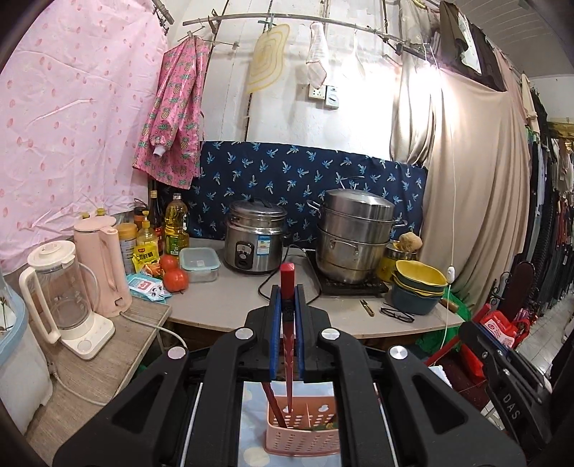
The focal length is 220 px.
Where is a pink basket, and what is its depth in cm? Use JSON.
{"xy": [311, 411], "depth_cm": 27.5}
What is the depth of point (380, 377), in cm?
6.2
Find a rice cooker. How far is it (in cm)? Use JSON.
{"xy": [255, 222], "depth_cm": 79.2}
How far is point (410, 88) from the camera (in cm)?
86.7
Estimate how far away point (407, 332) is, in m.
0.59
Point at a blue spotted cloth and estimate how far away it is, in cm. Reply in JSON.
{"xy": [286, 175], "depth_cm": 101.0}
